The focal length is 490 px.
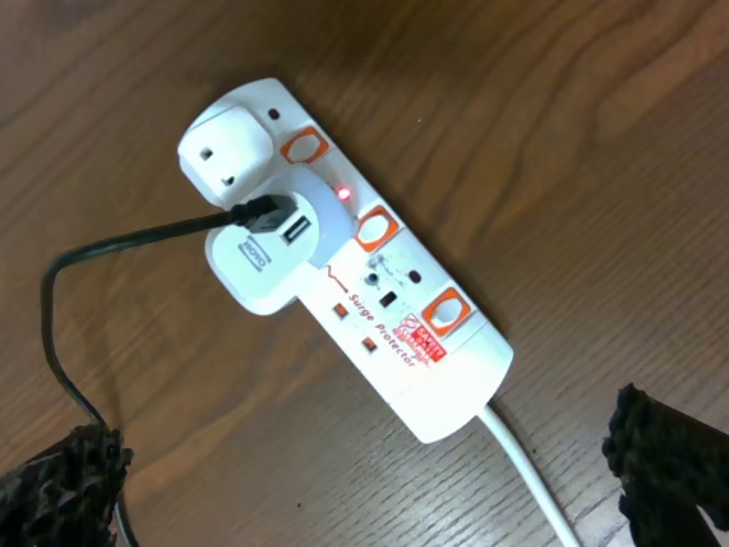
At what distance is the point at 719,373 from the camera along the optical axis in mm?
254

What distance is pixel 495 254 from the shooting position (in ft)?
0.87

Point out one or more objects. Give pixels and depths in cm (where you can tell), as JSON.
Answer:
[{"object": "white adapter", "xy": [255, 260], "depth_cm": 22.1}, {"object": "switch", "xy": [372, 228], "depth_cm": 24.9}, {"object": "small red lamp", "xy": [345, 193]}]

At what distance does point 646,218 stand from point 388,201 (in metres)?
0.13

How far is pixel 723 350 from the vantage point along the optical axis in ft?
0.83

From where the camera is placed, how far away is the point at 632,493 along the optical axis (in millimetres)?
80

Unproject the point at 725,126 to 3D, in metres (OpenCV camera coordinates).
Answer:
(0.178, -0.072, 0.248)

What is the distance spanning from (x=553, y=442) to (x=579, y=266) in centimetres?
9.5

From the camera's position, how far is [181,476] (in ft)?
0.99

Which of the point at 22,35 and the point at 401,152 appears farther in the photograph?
the point at 22,35

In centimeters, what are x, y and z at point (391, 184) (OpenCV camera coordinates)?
(1.4, -4.9, 27.2)

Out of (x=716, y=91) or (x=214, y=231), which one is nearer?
(x=214, y=231)

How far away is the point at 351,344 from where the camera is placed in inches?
10.00

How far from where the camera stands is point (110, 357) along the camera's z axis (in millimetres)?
303

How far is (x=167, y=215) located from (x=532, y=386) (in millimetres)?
231

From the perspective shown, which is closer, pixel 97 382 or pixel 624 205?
pixel 624 205

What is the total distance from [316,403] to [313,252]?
0.352 ft

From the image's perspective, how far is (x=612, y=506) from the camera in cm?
8.6
